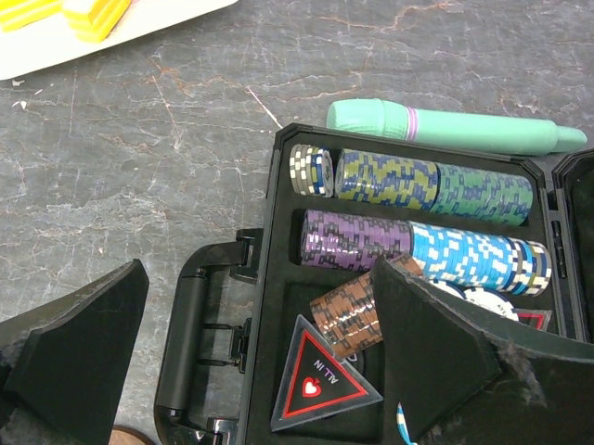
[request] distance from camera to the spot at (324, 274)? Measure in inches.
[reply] Roughly 10.6 in from the viewpoint.
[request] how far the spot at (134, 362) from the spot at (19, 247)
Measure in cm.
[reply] Close to 12.9 cm.
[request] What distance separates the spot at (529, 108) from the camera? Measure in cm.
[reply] That's 41.2 cm.
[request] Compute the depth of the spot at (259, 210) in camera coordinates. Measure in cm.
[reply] Roughly 33.3 cm from the viewpoint.
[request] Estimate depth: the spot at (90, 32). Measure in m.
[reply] I'd say 0.347 m.
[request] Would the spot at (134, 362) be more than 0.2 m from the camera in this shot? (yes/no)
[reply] yes
